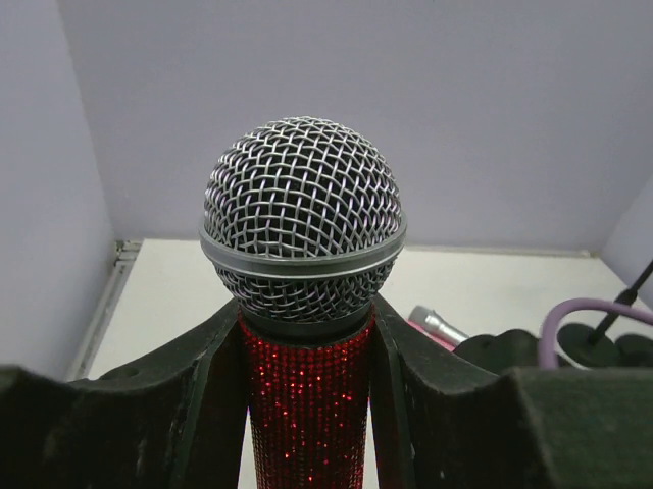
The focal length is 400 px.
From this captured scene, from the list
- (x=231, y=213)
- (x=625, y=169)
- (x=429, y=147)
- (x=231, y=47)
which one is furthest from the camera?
(x=625, y=169)

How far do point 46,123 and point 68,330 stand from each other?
12.47 inches

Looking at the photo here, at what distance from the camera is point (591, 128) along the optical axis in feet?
2.717

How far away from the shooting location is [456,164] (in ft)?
2.758

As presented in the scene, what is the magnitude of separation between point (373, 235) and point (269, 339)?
1.48 inches

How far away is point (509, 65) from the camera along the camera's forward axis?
72.5 cm

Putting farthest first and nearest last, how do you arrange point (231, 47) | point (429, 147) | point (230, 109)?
point (429, 147) > point (230, 109) > point (231, 47)

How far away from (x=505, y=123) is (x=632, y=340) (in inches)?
19.43

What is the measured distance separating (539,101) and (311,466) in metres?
0.856

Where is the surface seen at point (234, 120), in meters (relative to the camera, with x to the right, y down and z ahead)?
(-0.173, -0.235, 0.725)

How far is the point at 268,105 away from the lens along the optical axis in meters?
0.716

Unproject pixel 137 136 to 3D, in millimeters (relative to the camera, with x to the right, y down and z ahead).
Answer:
(-348, -206, 718)

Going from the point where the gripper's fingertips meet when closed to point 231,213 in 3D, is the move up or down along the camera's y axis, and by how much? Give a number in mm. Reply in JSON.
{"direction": "up", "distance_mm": 27}

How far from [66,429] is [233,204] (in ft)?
0.170

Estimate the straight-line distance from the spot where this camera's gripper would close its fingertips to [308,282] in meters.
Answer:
0.064

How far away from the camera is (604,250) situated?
1049 millimetres

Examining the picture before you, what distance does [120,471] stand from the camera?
0.186 feet

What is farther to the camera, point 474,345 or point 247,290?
point 474,345

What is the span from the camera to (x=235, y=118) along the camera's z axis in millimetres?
723

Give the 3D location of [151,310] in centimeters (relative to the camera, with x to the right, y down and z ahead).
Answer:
(-30.8, 10.6, 68.9)

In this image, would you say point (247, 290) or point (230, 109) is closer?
point (247, 290)

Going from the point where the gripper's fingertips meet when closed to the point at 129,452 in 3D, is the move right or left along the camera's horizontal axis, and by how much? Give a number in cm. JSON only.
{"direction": "left", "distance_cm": 2.2}

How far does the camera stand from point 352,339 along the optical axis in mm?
104

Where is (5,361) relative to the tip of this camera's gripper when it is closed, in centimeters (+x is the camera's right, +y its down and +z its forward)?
(-38.2, 11.6, 32.5)

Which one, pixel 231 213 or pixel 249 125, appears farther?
pixel 249 125

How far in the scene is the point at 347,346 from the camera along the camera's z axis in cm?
10.3

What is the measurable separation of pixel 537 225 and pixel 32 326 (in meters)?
1.024
